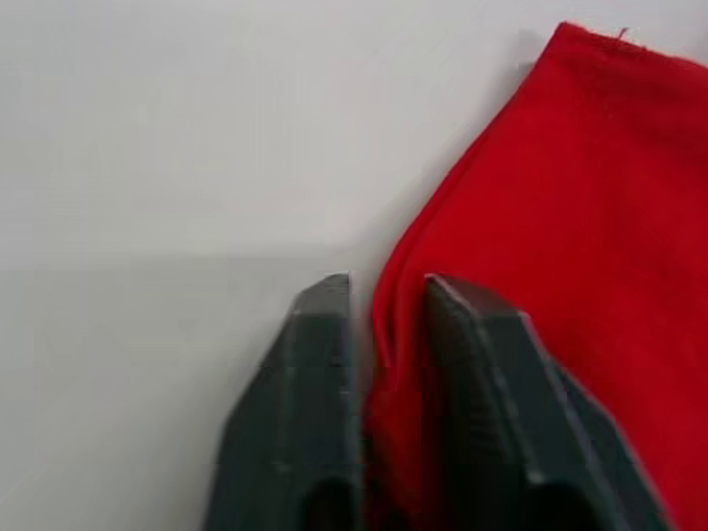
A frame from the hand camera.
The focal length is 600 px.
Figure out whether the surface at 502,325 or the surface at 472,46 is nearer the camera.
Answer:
the surface at 502,325
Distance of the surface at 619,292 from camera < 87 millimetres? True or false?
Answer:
false
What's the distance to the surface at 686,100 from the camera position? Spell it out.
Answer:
one hundred nineteen millimetres
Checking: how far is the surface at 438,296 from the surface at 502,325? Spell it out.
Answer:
thirteen millimetres
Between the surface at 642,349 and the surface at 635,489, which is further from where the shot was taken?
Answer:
the surface at 642,349
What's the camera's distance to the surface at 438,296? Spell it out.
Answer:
eighty-five millimetres
